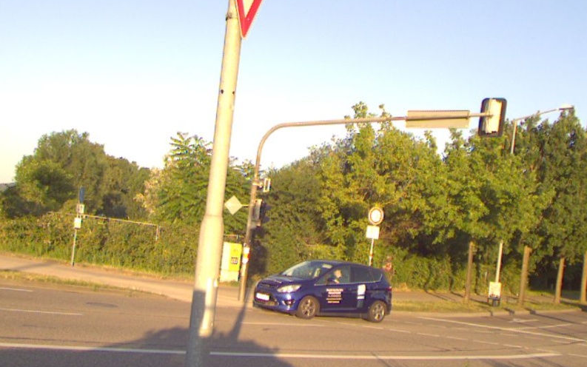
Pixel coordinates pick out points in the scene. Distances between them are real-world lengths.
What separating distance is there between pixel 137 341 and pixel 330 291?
9174 mm

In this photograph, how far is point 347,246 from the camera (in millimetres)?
34868

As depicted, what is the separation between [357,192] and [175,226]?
871cm

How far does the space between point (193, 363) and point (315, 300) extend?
10.0 metres

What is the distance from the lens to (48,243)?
98.9 feet

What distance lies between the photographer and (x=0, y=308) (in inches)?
505

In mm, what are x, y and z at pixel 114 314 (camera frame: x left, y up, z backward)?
(3604, -2538, -14285)

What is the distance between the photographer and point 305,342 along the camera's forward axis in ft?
44.7

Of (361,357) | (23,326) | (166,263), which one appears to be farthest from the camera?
(166,263)

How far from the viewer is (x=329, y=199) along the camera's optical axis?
37.4 metres

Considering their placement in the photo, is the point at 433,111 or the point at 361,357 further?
the point at 433,111

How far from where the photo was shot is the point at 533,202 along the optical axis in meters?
35.2

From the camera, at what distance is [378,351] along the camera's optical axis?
13.6 meters

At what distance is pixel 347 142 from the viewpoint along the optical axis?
128 feet

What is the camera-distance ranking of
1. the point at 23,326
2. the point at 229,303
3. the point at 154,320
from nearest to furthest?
the point at 23,326 → the point at 154,320 → the point at 229,303

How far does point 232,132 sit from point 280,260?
92.5 feet

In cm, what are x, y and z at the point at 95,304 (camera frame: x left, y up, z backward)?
(452, -265, -1613)

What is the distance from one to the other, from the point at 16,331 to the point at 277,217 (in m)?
22.4

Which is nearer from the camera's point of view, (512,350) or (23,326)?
(23,326)

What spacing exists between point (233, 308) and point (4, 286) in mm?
6167

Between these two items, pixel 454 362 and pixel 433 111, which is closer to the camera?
pixel 454 362

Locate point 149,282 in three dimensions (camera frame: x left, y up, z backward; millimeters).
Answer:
(4921, -3232, -24302)

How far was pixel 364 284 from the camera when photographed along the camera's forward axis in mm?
20489
